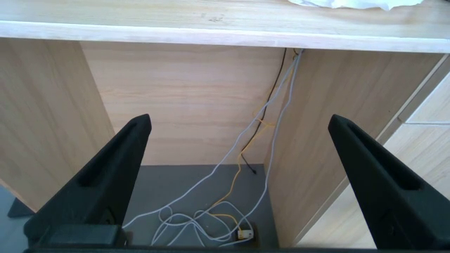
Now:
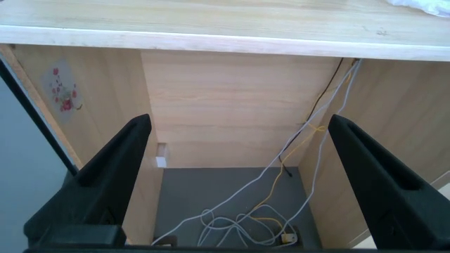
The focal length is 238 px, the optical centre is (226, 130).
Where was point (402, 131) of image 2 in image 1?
[327, 125]
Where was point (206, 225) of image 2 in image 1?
[163, 221]
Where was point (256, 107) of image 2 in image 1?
[208, 104]
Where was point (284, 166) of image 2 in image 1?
[247, 163]
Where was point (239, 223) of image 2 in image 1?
[196, 220]
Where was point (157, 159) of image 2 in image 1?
hidden
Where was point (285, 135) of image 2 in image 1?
[244, 132]
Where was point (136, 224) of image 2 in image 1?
hidden
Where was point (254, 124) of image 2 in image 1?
[210, 120]
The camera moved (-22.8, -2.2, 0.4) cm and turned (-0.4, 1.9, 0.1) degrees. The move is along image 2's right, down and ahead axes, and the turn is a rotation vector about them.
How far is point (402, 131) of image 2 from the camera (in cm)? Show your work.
Same point in image 1: (327, 125)
Lens distortion: small
Corrected for the turn = (327, 125) rotated by (0.4, -1.9, -0.1) degrees = (318, 123)
Parallax in x = 318 − 402 = -84 px
Pixels from centre = 318 − 226 = 92 px
Depth = (focal length × move right − pixels from centre × move ahead) / parallax = (238 × (-22.8) − 92 × 0.4) / (-84) = (-5426.4 − 36.8) / (-84) = -5463.2 / (-84) = 65.0 cm
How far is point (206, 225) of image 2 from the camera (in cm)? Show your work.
Same point in image 1: (163, 221)
Lens distortion: small
Corrected for the turn = (163, 221) rotated by (0.4, -1.9, -0.1) degrees = (155, 220)
Parallax in x = 155 − 206 = -51 px
Pixels from centre = 155 − 226 = -71 px
Depth = (focal length × move right − pixels from centre × move ahead) / parallax = (238 × (-22.8) − (-71) × 0.4) / (-51) = (-5426.4 − (-28.4)) / (-51) = -5398 / (-51) = 105.8 cm
